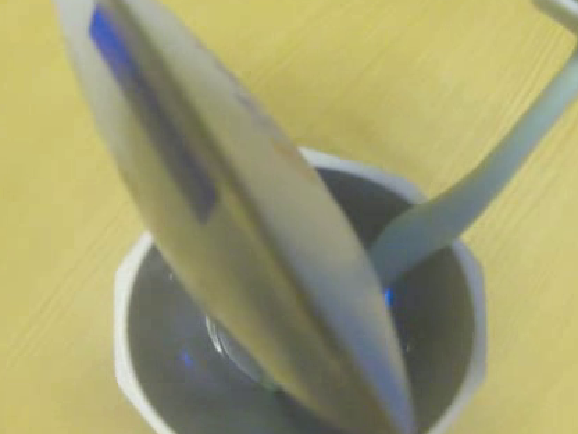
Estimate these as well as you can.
What depth does the camera see the point at (220, 420) at? 0.099 m
I want to know how far the point at (4, 199) is from the camera. 0.257 m
Could you tell me how far apart the point at (242, 409) and the white cup at pixel (132, 369) really are? 0.044 m
